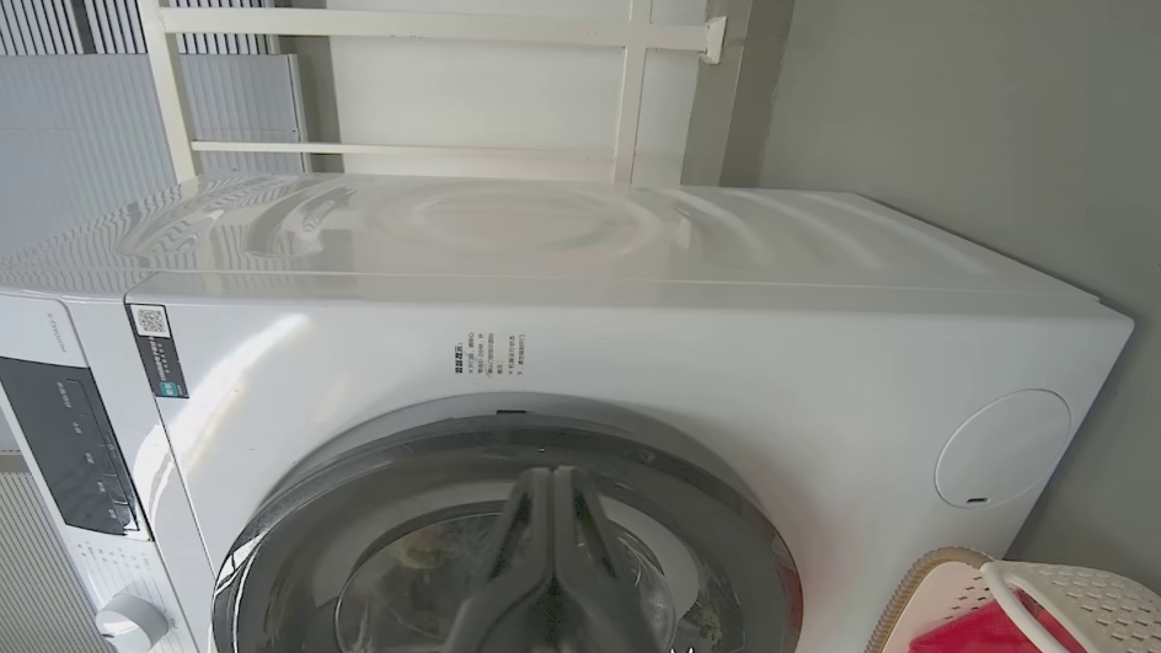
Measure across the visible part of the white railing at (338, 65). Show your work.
Real size ≈ 78.1 cm
Endpoints: (151, 65), (643, 65)
Size in the image = 643 - 151 = 492 px
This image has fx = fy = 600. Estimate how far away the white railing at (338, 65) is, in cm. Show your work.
Distance = focal length · real size / size in the image = 600 · 78.1 / 492 = 95.2 cm
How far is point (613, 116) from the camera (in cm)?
102.9
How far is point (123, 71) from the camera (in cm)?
97.5
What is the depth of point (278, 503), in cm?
38.9
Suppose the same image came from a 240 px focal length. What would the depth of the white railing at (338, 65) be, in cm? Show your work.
Distance = focal length · real size / size in the image = 240 · 78.1 / 492 = 38.1 cm
